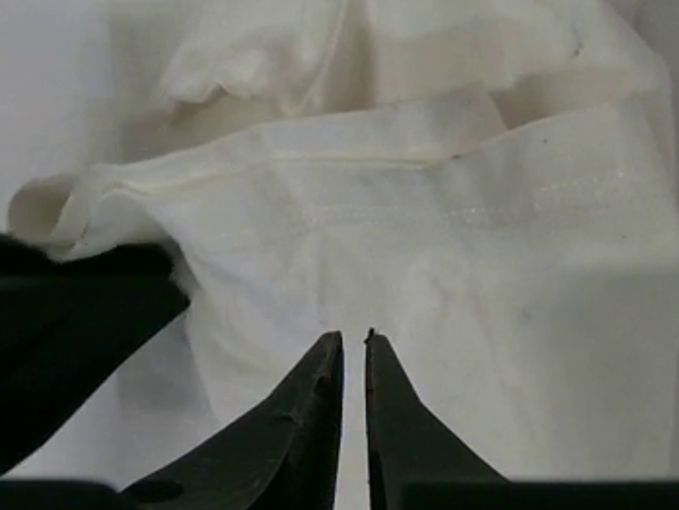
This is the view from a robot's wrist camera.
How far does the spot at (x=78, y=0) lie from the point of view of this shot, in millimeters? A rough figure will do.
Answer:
322 mm
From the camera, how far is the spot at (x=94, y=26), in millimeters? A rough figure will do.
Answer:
318 mm
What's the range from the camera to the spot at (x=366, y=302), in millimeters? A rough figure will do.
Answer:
198 mm
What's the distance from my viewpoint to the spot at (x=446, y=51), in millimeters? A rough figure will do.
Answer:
179 mm
